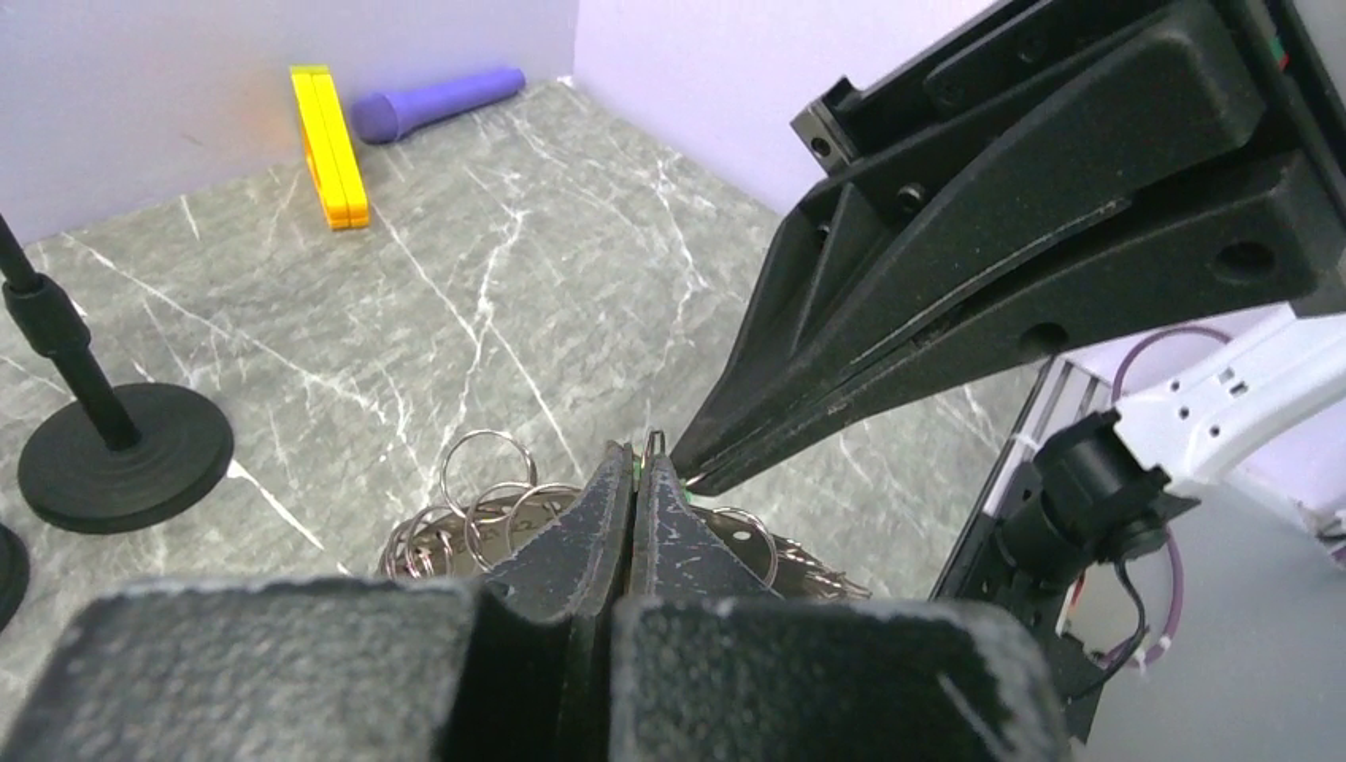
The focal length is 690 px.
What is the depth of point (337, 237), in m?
0.617
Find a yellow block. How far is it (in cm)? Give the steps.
Pixel: (329, 151)
Edge pixels: (305, 67), (350, 226)
Span in the image = √((350 - 305)² + (226 - 67)²) = 165 px
Physical span ≈ 14.4 cm
Distance from the camera = focal length × physical span / span in the image = 690 × 14.4 / 165 = 60.2 cm
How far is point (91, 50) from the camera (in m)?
0.503
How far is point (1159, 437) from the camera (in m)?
0.418
